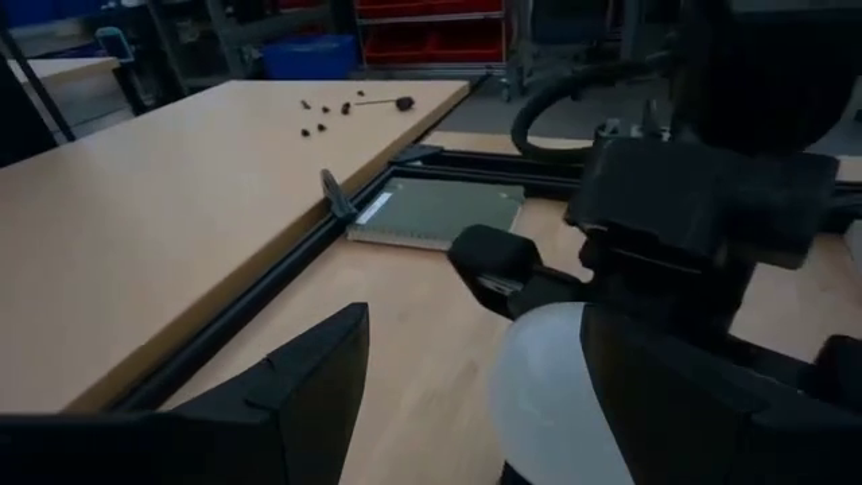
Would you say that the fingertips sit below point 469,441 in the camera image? no
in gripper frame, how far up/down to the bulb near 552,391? down 4.2 centimetres
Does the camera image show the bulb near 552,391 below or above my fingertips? below
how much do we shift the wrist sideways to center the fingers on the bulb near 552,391 right 3.1 centimetres
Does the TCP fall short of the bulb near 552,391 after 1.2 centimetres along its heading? yes
